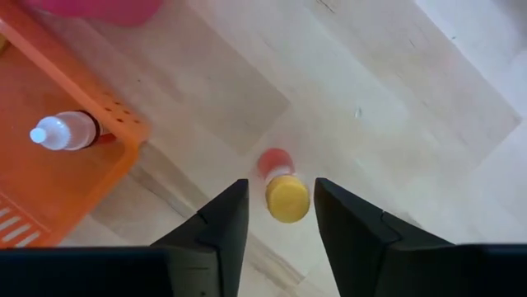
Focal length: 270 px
- To keep clear of the tiny bottle at (68, 131), which way should the gripper head, left or right, from the camera's view?
- Right
- Pushing it away from the image centre, which direction does the tiny bottle at (68, 131) go: right or left?
- Left
- Going by the picture, should the orange basket at (55, 182) be shifted left or right to make it less off-centre?
- Right
